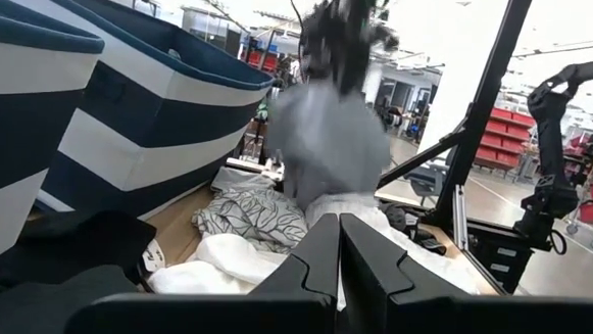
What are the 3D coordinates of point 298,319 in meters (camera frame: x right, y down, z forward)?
(0.000, 0.016, 0.035)

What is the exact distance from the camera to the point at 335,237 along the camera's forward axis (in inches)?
3.32

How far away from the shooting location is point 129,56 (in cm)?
34.7

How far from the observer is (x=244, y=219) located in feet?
1.590

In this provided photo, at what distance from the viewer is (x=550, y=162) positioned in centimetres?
79.3

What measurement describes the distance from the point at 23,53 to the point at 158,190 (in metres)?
0.333

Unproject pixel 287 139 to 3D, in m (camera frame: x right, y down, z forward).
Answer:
(-0.013, -0.041, 0.499)

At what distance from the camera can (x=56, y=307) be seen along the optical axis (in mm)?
191

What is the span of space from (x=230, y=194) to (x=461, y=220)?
513 mm

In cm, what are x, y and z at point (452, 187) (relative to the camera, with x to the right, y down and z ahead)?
(37.4, 4.9, 77.2)

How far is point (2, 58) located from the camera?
0.156 m

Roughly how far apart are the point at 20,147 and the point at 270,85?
48.9 cm

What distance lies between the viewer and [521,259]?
2.715 ft

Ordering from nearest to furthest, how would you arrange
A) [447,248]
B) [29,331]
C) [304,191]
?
[29,331] → [304,191] → [447,248]

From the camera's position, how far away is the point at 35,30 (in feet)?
0.550

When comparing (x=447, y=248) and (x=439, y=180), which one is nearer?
(x=447, y=248)

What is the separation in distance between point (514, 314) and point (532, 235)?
982 millimetres

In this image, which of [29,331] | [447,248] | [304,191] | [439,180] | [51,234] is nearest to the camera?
[29,331]

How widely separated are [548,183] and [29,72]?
38.74 inches

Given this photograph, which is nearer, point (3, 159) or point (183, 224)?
point (3, 159)

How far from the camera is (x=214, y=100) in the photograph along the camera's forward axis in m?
0.431

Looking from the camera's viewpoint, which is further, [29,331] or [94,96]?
[94,96]

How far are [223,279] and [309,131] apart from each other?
23.5 centimetres
